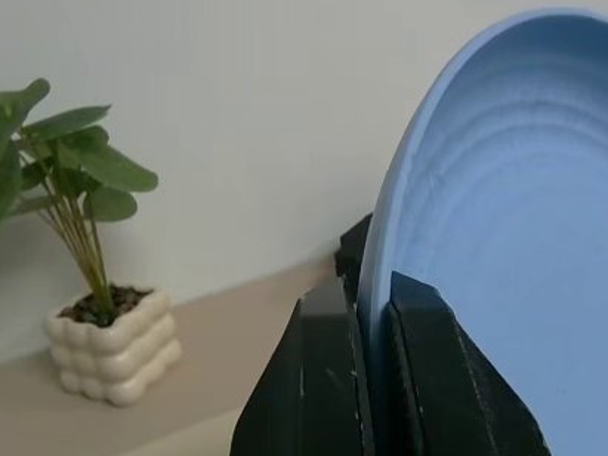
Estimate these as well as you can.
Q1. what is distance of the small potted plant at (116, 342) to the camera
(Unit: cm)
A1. 51.6

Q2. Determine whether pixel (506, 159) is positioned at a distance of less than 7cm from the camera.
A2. No

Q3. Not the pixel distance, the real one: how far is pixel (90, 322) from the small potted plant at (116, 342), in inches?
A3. 1.5

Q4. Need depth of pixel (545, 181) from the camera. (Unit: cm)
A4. 15.6

